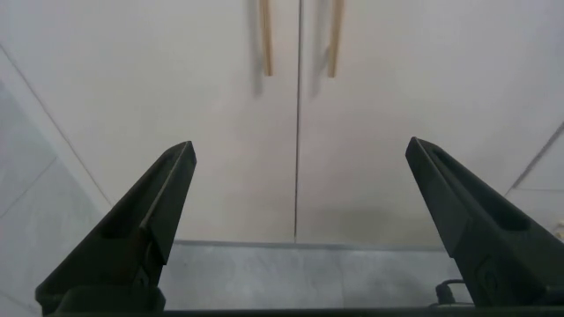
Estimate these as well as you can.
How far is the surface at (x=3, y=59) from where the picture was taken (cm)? Around 39.3 centimeters
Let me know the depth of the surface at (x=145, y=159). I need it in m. Around 0.524 meters
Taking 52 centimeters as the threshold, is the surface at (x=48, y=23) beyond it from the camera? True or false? False
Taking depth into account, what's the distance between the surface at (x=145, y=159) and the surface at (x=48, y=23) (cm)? Around 24.4 centimeters
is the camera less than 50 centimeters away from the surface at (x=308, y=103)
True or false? True
